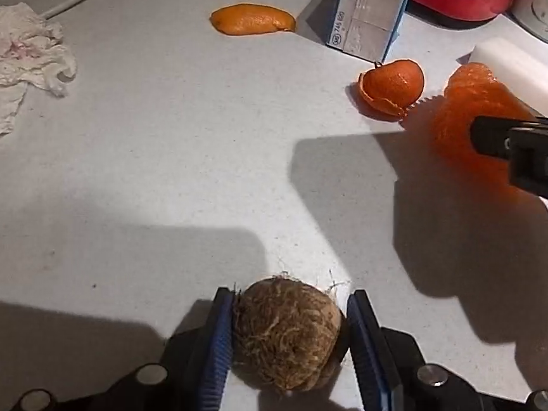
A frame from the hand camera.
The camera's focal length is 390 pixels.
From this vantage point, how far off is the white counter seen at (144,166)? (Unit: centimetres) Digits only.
16.4
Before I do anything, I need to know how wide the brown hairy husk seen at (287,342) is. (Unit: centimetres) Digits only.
3.0
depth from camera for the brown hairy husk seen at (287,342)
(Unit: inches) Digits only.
4.0
